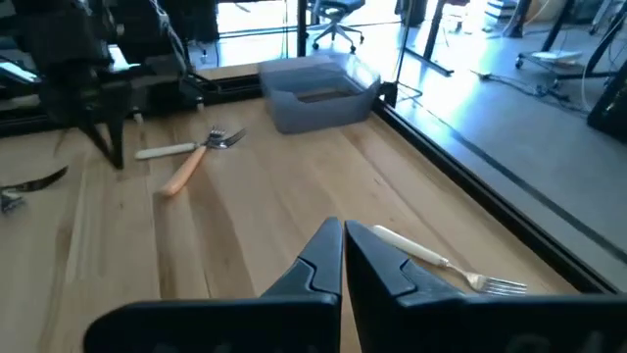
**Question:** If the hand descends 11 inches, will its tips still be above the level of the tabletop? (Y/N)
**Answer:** N

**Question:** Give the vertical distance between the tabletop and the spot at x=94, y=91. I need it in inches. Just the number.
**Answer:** 6.4

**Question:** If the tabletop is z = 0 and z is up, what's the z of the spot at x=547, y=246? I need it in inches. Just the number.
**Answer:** 0.7

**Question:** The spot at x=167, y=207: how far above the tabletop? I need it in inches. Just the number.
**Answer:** 0.0

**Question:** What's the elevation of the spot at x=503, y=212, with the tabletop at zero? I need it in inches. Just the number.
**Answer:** 0.6

